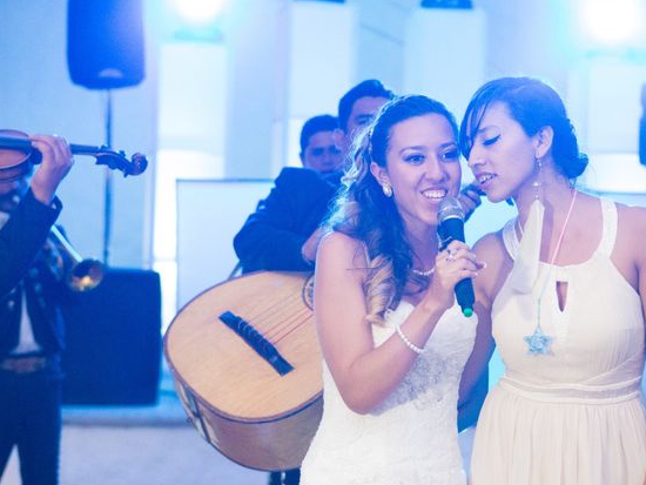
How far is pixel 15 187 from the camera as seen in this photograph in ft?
12.0

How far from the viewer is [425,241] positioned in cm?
230

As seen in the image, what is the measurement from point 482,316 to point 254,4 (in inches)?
214

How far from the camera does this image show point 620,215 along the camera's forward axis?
2.12 meters

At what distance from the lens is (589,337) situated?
80.0 inches

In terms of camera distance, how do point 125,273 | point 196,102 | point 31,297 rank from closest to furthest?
point 31,297 < point 125,273 < point 196,102

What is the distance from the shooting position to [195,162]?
614cm

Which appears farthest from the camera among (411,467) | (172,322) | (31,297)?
(31,297)

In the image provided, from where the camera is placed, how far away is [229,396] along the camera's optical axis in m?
2.58

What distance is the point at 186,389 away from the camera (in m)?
2.66

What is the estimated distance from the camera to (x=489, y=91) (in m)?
2.20

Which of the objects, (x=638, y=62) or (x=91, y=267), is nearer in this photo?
(x=91, y=267)

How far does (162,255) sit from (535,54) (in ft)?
11.0

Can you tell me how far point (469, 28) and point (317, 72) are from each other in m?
0.84

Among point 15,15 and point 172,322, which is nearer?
point 172,322

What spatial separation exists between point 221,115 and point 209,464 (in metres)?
2.23

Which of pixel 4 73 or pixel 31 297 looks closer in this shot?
pixel 31 297

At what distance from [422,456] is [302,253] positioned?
1178 millimetres

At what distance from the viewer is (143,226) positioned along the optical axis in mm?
7098

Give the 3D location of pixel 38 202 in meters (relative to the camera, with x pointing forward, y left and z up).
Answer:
(2.64, 0.78, 0.11)

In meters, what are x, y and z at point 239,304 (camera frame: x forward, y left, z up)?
(3.02, 0.26, -0.19)

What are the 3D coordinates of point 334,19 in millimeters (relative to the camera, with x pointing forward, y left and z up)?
(5114, -59, 1184)

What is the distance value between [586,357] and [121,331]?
11.3 ft
